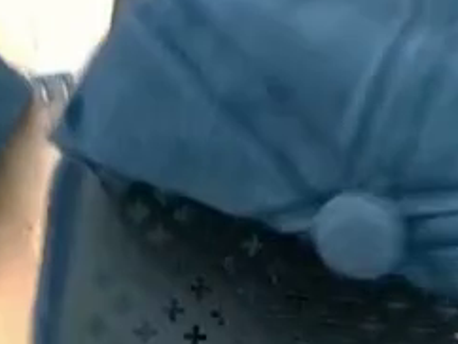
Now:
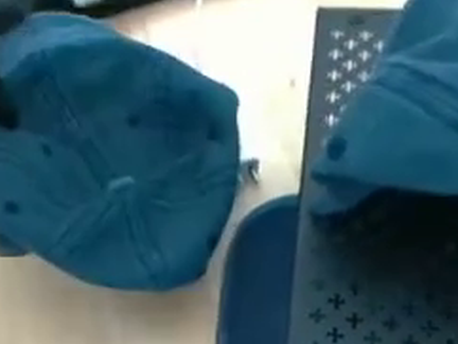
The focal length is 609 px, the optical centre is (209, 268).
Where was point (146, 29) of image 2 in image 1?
out of view
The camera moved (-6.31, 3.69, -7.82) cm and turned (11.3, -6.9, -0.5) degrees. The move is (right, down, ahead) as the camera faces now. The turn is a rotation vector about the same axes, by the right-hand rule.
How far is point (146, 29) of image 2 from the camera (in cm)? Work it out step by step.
In image 1: out of view, so can't triangulate
Depth by eye ≈ 56.1 cm
